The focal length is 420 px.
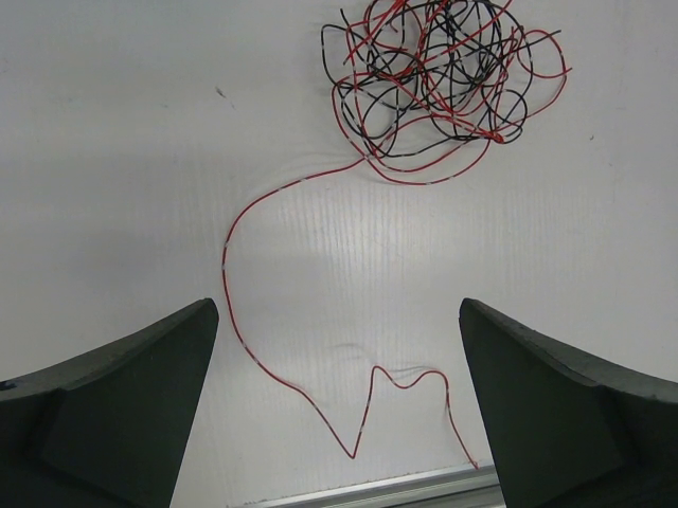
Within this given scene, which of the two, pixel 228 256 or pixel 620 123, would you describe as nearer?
pixel 228 256

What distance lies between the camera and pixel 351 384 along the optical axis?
0.951 ft

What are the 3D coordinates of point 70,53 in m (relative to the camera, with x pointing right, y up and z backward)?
(-0.146, 0.118, -0.236)

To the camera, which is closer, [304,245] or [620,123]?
[304,245]

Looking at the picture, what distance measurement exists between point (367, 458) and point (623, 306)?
0.787ft

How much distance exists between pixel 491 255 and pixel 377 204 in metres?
0.095

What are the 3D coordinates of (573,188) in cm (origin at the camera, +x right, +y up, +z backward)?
(18.8, 5.4, -30.6)

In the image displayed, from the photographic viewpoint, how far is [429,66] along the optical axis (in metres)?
0.274

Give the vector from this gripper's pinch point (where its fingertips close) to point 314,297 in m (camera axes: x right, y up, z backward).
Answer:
(-0.007, -0.008, -0.128)

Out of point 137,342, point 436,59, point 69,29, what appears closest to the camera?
point 137,342

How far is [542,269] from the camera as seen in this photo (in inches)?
12.13

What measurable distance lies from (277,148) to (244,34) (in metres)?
0.071

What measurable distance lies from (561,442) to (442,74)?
246 mm

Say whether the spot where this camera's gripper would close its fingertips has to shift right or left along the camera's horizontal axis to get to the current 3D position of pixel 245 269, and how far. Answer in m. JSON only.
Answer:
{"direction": "left", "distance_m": 0.051}

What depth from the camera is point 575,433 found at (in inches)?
2.93

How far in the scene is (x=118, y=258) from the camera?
0.252m

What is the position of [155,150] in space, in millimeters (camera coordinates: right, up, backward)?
(-104, 66, -250)

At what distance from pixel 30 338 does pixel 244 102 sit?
192 millimetres

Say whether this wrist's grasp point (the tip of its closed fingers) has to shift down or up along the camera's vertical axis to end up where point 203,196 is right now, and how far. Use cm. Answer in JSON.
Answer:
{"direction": "up", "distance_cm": 5.7}

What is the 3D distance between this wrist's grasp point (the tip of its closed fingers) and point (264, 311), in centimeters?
13.1

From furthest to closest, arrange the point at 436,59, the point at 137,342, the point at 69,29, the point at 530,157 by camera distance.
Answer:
the point at 530,157, the point at 436,59, the point at 69,29, the point at 137,342

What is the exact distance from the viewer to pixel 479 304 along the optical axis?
0.434 ft

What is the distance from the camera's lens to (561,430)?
79mm

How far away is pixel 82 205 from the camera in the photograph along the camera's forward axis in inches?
9.67

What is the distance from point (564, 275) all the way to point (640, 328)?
3.59 inches

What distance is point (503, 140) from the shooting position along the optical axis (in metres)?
0.289
